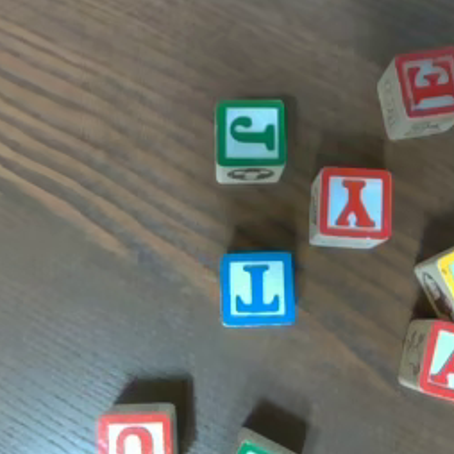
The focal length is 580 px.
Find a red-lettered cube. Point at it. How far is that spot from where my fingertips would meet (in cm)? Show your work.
Where the fingertips would meet: at (193, 438), depth ≈ 9.5 cm
Red-lettered cube: at (351, 193), depth ≈ 24.5 cm
Forward = object depth − fingertip depth = 24.5 − 9.5 = 15.0 cm
Right of the fingertips ≈ 6.5 cm
Down from the fingertips ≈ -5.0 cm
Straight-line distance = √(forward² + right² + down²) = √(15.0² + 6.5² + (-5.0)²) = 17.1 cm
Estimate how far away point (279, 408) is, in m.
0.263
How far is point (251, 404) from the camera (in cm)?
26.4
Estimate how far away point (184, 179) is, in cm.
28.0
